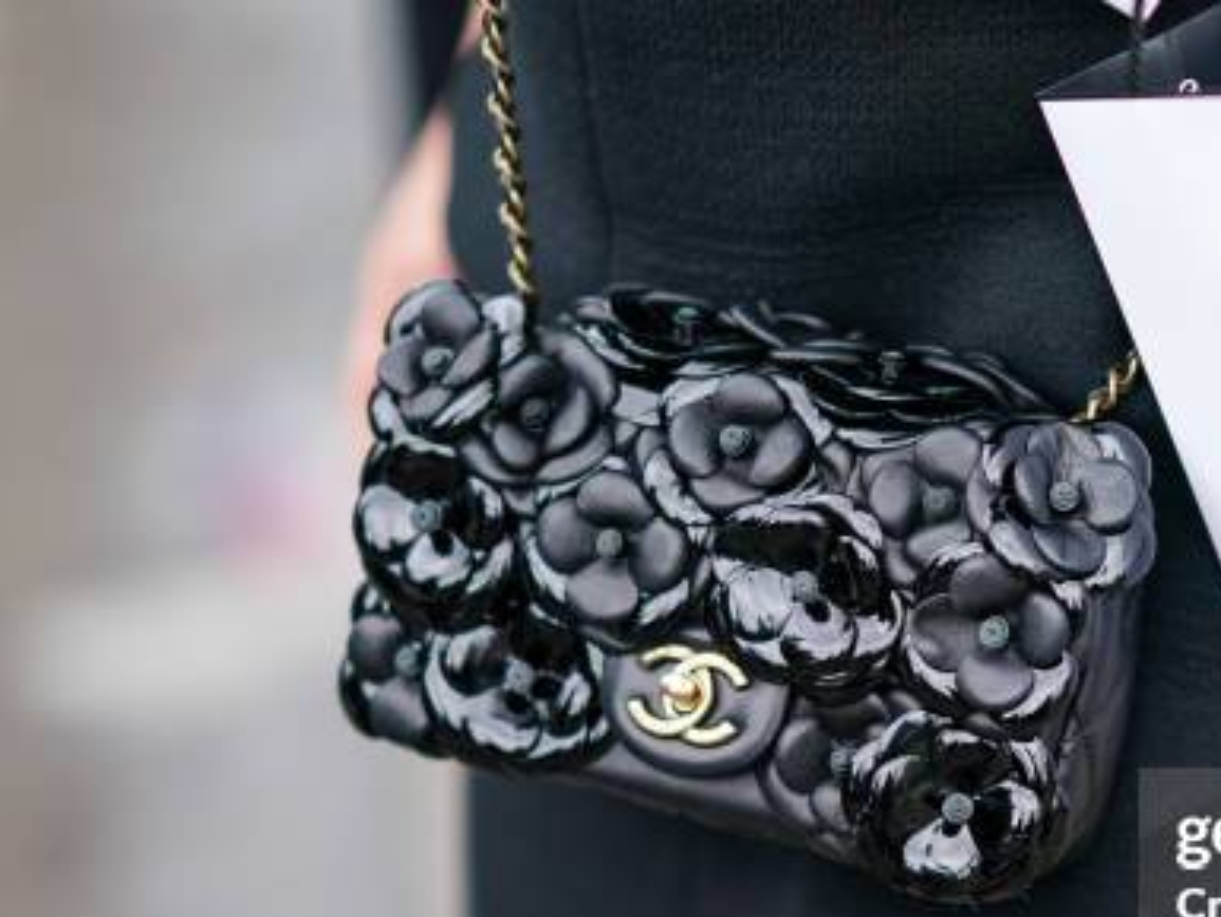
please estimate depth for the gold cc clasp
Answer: 96.4 centimetres
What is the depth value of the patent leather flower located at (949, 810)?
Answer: 92.8 centimetres
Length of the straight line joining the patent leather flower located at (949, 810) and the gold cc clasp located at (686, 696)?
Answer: 8.2 centimetres
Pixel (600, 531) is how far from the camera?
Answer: 96.4 centimetres
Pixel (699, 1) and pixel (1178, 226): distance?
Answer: 15.0 centimetres
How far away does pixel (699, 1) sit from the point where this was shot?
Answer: 94.5 centimetres
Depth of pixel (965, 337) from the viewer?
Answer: 95.5 centimetres
